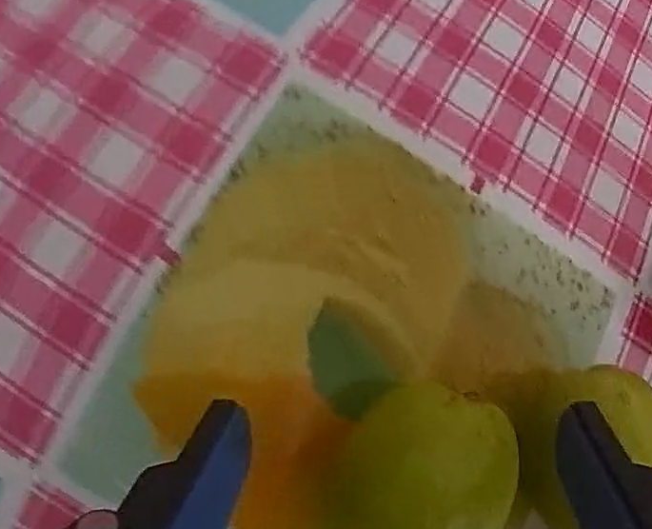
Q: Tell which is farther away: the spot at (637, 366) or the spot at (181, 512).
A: The spot at (637, 366).
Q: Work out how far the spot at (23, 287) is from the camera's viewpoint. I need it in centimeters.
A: 12.6 cm.
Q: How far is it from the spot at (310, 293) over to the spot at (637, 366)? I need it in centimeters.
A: 9.9 cm.
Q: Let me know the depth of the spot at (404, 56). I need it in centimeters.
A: 15.8 cm.
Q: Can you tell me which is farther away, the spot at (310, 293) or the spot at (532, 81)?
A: The spot at (532, 81).
